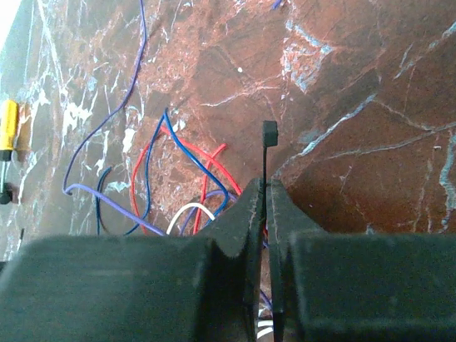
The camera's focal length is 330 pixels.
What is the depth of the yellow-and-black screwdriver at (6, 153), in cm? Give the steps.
Actual size ≈ 14.7 cm
Opposite edges: (3, 204), (10, 100)
Apparent size = √((10 - 3)² + (204 - 100)²) = 104 px
Distance = focal length · actual size / apparent size = 330 · 14.7 / 104 = 46.6 cm
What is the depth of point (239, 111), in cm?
17.7
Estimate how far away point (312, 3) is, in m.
0.151
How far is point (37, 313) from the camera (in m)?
0.029
